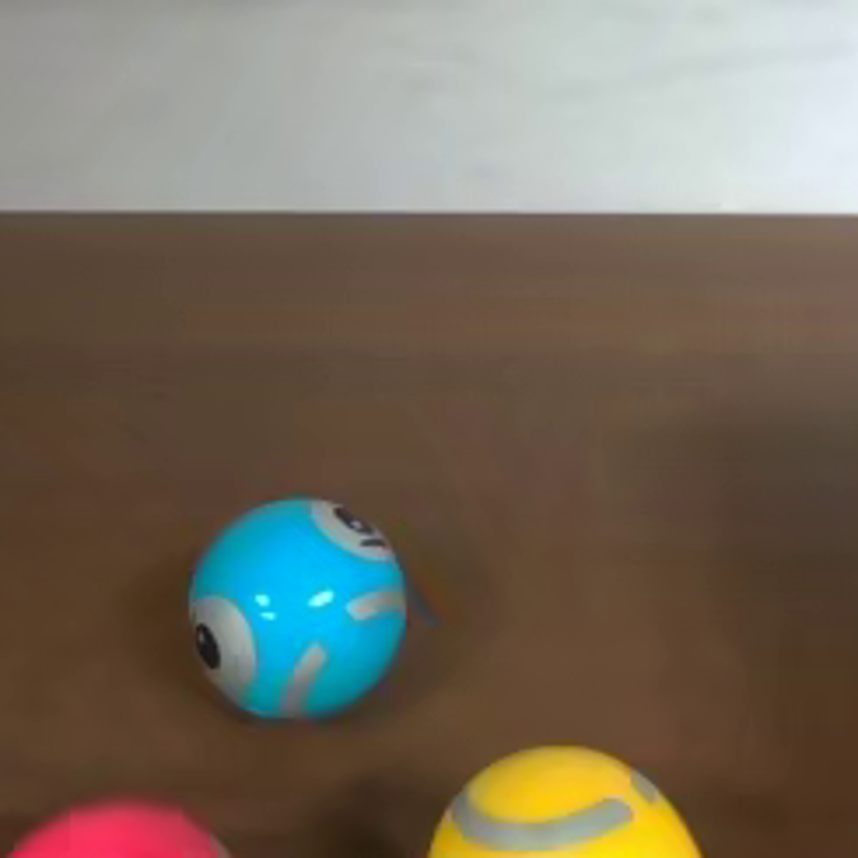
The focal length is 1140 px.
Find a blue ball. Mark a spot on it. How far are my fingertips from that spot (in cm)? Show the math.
Where the fingertips would meet: pixel (397, 766), depth ≈ 9.5 cm
Blue ball: pixel (302, 586), depth ≈ 29.4 cm
Forward = object depth - fingertip depth = 29.4 - 9.5 = 19.9 cm
Right of the fingertips ≈ -2.6 cm
Down from the fingertips ≈ 2.4 cm
Distance = √(forward² + right² + down²) = √(19.9² + (-2.6)² + 2.4²) = 20.2 cm
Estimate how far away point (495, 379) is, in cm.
48.0
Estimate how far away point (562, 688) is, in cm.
33.0
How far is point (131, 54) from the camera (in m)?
0.609
